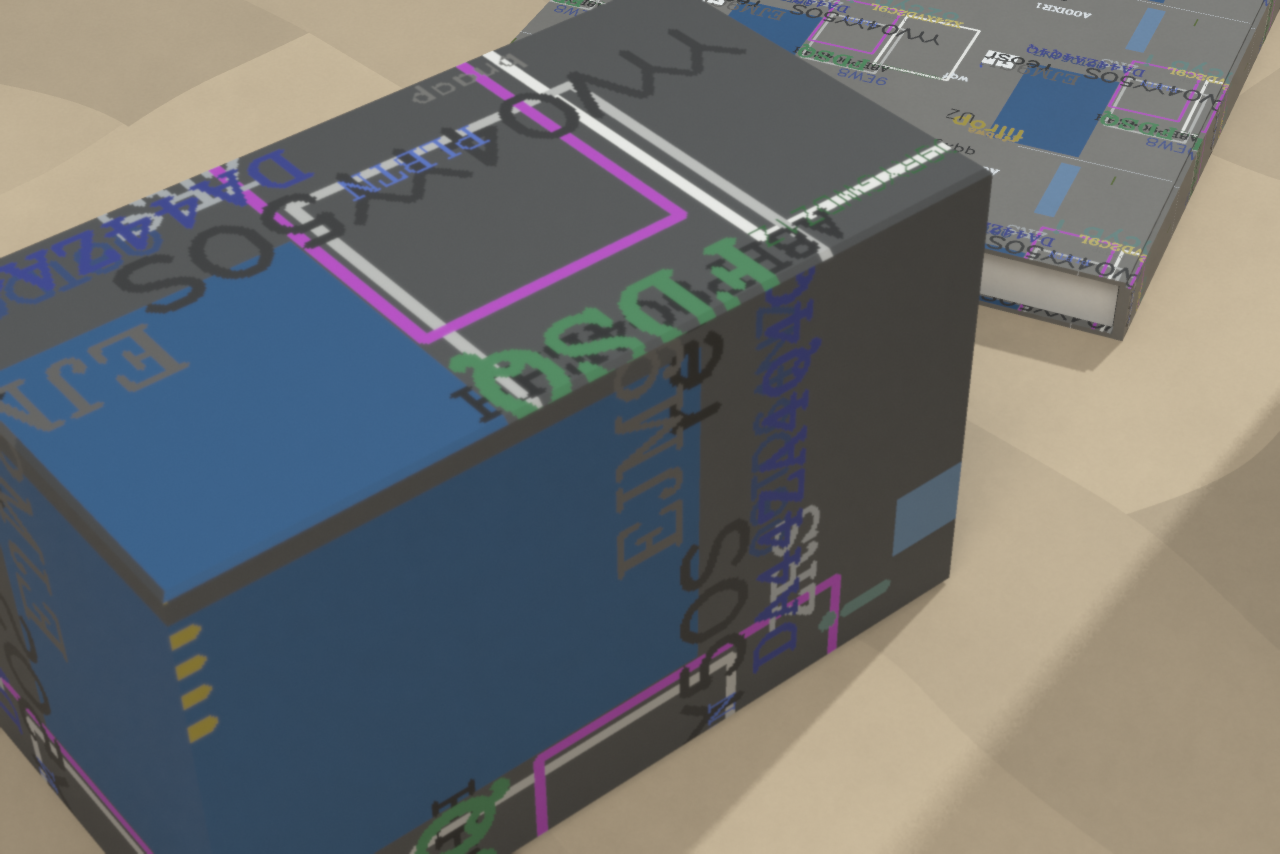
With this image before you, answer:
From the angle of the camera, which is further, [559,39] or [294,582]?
[559,39]

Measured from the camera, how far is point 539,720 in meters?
0.31

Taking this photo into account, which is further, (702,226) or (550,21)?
(550,21)

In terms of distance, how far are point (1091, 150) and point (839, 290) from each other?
0.14m

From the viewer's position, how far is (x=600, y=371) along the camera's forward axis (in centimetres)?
28.1

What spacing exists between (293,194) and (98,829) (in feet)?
0.30

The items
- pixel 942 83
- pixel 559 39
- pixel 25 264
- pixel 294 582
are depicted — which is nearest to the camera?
pixel 294 582

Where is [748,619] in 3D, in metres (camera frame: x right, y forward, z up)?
(0.015, 0.330, -0.027)

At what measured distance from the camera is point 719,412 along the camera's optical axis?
0.30m

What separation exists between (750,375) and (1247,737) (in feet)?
0.32

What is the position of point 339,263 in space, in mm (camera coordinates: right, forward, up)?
(-38, 298, 21)

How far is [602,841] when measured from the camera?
0.32 meters

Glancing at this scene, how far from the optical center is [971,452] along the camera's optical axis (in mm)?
386

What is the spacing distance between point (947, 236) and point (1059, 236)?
103mm

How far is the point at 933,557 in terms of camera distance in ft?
1.17

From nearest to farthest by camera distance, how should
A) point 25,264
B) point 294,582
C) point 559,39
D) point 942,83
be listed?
point 294,582 < point 25,264 < point 559,39 < point 942,83

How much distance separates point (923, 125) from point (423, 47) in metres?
0.11

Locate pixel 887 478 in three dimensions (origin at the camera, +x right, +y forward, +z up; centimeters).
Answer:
(3.6, 33.5, -0.7)

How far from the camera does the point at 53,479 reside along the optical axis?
0.27 meters

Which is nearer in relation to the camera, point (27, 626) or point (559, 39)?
point (27, 626)

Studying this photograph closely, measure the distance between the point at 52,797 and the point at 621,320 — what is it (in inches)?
4.43

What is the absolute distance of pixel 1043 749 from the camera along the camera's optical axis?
0.34m

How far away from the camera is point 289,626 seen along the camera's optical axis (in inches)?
10.52
